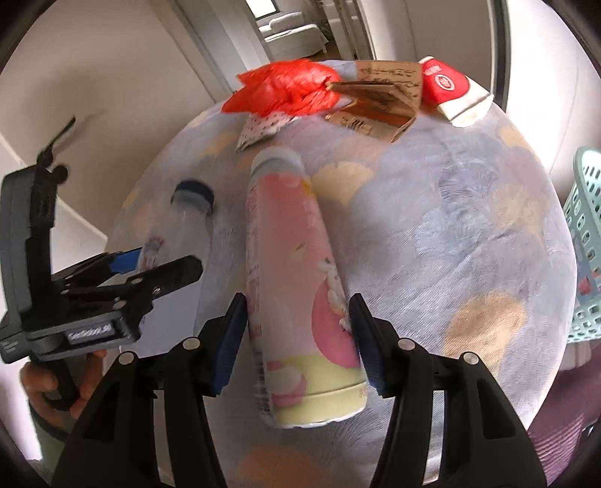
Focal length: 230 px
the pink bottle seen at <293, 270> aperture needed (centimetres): 4.5
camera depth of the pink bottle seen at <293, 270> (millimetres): 102
